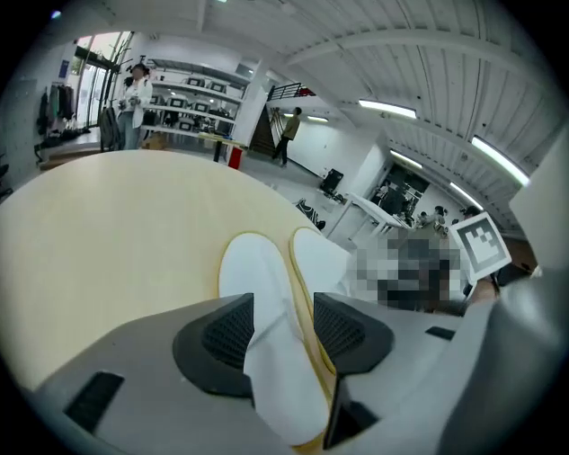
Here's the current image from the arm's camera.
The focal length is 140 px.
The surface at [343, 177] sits 4534 millimeters from the camera.
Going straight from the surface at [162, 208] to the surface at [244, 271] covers 227 millimeters.
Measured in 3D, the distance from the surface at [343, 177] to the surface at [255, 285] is 5241 millimeters.
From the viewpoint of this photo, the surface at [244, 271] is 175 millimeters away.
